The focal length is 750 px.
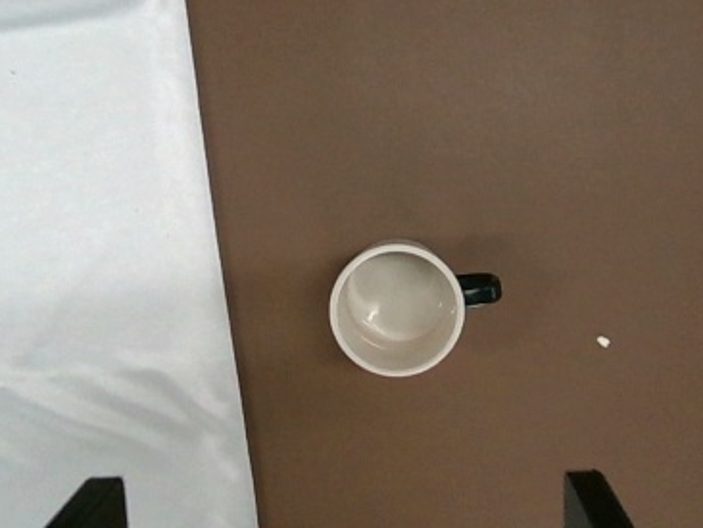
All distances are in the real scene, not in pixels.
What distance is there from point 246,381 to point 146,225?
0.500 feet

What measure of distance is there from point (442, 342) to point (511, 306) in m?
0.10

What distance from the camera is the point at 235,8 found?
1.945 ft

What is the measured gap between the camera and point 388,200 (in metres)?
0.60

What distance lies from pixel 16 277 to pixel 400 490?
1.199ft

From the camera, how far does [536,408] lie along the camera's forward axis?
2.022 ft

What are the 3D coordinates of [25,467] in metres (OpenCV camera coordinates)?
(-0.273, 0.171, 0.654)

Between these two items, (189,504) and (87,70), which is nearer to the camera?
(87,70)

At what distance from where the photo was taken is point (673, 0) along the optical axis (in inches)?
22.27

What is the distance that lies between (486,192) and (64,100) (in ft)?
1.16

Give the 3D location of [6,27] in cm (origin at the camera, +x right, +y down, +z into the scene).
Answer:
(-28.0, -19.3, 60.7)

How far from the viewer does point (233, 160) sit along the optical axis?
60.9 centimetres

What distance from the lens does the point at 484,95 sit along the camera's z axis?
1.926ft

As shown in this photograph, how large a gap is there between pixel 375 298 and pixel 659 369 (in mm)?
242

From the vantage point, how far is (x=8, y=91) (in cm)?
61.4

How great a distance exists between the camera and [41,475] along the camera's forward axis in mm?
653

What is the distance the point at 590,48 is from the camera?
57.6 cm

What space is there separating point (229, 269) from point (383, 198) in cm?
13.9

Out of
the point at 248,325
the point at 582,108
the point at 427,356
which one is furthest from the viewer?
the point at 248,325

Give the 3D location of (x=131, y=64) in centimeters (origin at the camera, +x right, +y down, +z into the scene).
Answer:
(-17.8, -16.2, 60.3)

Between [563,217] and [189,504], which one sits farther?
[189,504]

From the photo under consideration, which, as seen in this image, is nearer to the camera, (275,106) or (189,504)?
(275,106)

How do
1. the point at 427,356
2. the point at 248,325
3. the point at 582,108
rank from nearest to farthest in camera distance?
the point at 427,356 → the point at 582,108 → the point at 248,325
